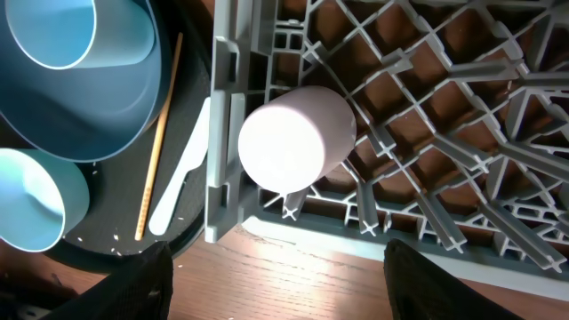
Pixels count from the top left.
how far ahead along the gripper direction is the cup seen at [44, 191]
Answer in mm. 235 mm or so.
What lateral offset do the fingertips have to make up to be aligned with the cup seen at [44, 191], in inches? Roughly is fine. 12 in to the left, more or less.
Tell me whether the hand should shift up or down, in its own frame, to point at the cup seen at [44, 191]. Move down.
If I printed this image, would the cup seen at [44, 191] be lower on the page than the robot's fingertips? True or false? False.
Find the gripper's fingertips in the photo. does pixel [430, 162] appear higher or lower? Pixel [430, 162] is higher in the photo.
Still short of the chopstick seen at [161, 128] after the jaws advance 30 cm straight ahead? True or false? false
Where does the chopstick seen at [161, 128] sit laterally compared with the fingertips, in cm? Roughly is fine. From here, 13 cm to the left.
